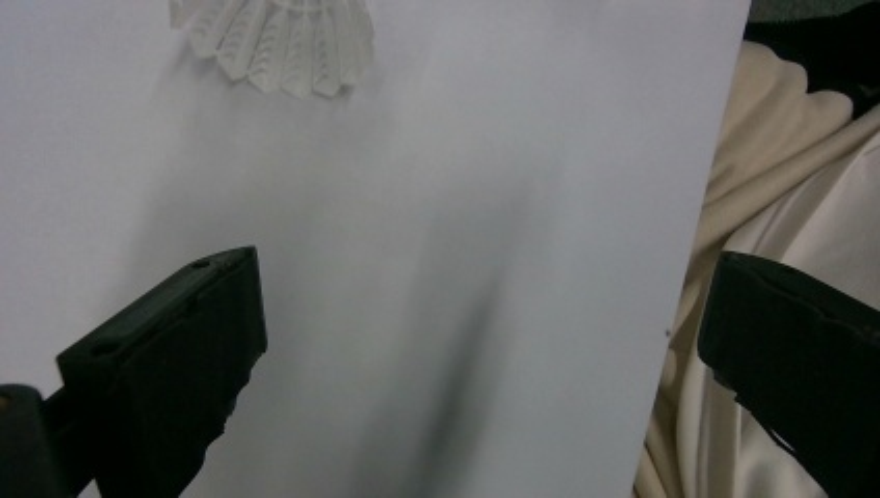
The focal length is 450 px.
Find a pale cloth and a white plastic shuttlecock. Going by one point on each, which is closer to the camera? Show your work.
Pale cloth: pixel (793, 135), depth ≈ 24.0 cm
White plastic shuttlecock: pixel (289, 44), depth ≈ 17.3 cm
Comparison: 17.3 < 24.0
Answer: white plastic shuttlecock
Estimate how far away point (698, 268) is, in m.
0.229
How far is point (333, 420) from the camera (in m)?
0.160
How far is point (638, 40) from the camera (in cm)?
18.7
